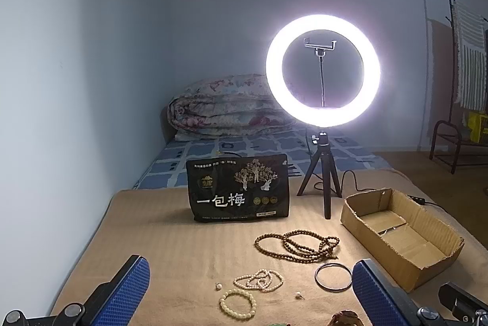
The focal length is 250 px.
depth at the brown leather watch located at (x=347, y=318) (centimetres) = 31.2
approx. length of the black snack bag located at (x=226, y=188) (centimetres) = 23.7
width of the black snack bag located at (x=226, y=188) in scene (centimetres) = 15.1
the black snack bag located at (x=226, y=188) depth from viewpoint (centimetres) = 57.6
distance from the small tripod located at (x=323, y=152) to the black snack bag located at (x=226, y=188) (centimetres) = 25.2
